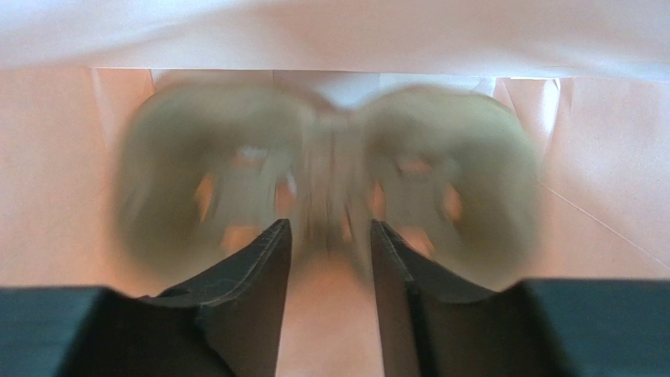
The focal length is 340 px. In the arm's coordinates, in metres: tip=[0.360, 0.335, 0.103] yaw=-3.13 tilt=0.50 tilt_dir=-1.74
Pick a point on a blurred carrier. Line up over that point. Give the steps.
Blurred carrier: at (440, 196)
Spot straight below the gripper: (325, 204)
Error right in the image: about 0.059 m
Error up in the image: about 0.002 m
Image right, in the arm's axes = (cos(yaw), sin(yaw)) = (cos(-3.13), sin(-3.13)) = (-1.000, -0.012)
Image up, in the arm's axes = (-sin(yaw), cos(yaw)) = (0.012, -1.000)
Move = error right * image right + error up * image up = 0.059 * (-1.000, -0.012) + 0.002 * (0.012, -1.000) = (-0.059, -0.003) m
Target = tip + move = (0.360, 0.335) + (-0.059, -0.003) = (0.301, 0.332) m
Length of the move = sqrt((-0.059)^2 + (-0.003)^2) = 0.059 m
Already lined up (within 0.02 m)? 0.059 >= 0.02, so no
